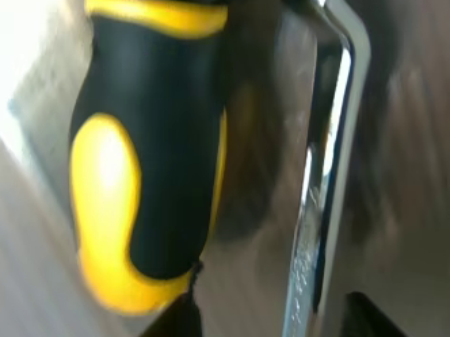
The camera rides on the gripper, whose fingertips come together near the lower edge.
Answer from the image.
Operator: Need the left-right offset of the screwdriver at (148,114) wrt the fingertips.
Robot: 2.1 cm to the left.
